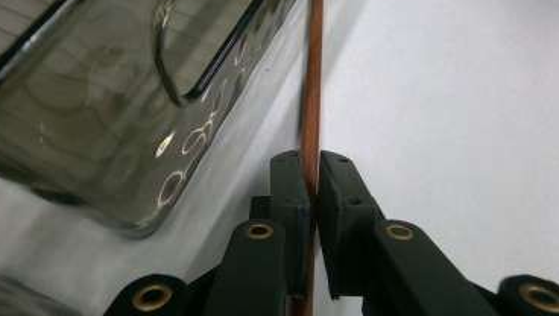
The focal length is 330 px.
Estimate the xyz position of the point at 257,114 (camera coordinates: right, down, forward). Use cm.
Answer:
(-0.9, -1.7, 12.7)

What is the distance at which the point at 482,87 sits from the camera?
0.139 m

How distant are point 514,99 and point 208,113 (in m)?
0.126

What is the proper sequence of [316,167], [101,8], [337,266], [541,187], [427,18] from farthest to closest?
1. [427,18]
2. [541,187]
3. [316,167]
4. [337,266]
5. [101,8]

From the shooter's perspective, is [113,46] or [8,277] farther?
[8,277]

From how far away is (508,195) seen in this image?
12.0 cm

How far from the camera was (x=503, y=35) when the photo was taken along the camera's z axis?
0.152 metres

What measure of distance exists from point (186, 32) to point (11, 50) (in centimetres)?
10.9

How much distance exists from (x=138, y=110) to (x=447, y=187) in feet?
0.347

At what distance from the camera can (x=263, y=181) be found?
0.382ft

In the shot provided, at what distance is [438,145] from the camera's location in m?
0.126

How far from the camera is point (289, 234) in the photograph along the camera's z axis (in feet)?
0.254

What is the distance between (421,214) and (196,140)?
81 millimetres

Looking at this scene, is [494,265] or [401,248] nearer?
[401,248]

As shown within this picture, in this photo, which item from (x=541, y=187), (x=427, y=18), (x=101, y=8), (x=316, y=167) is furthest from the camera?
(x=427, y=18)

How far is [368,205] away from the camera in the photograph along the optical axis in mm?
76

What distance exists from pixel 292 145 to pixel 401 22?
0.282 feet

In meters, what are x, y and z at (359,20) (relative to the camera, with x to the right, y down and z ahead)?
(0.037, -0.063, 0.150)

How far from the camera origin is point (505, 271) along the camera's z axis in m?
0.108

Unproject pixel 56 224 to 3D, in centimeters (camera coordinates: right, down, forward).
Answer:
(-7.3, 2.2, 10.6)

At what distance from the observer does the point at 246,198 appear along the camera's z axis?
0.371 ft

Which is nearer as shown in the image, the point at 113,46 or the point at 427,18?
the point at 113,46

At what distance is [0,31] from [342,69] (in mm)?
144
